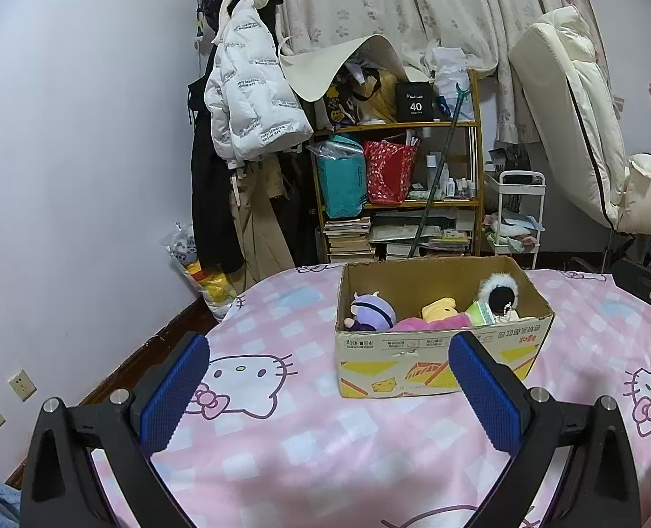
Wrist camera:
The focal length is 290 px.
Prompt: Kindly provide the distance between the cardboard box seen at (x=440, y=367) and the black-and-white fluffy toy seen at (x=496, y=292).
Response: roughly 13.2 cm

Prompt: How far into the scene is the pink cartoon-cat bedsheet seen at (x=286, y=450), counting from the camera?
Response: roughly 26.0 cm

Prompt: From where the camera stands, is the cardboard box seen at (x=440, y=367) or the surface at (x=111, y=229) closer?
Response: the cardboard box seen at (x=440, y=367)

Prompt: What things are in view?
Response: Box of toys, patterned cover, clothes, shelf, cart, padded chair, curtain, gripper fingers

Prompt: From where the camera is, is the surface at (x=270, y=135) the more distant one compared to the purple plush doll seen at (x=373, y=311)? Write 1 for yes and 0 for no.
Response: 1

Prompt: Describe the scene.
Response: A cardboard box of small, colourful items sits on a pink checked cover with cartoon cat faces, with two gripper fingers in the foreground. Behind it are hanging clothes, a crowded shelf, a small white cart and a cream padded chair. A plain pale wall is on the left.

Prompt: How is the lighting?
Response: The scene is evenly and brightly lit, with the details easy to see.

